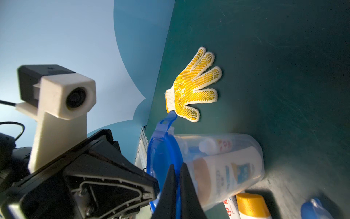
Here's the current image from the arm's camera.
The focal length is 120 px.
Query: Is the yellow-dotted glove at pixel (x=190, y=88) farther from the camera than the spot at pixel (x=102, y=10)?
Result: Nope
Query: distance from camera to the blue lid at pixel (x=161, y=157) (meters)? No need to be exact.
Result: 0.12 m
Query: Depth to the white bottle at pixel (x=227, y=170), please. (Unit: meters) No need to be exact.
Result: 0.13 m
Query: what is distance between the blue lid at pixel (x=161, y=157) and the white bottle at pixel (x=227, y=170)
(Unit: meters) No need to be exact.
Result: 0.07 m
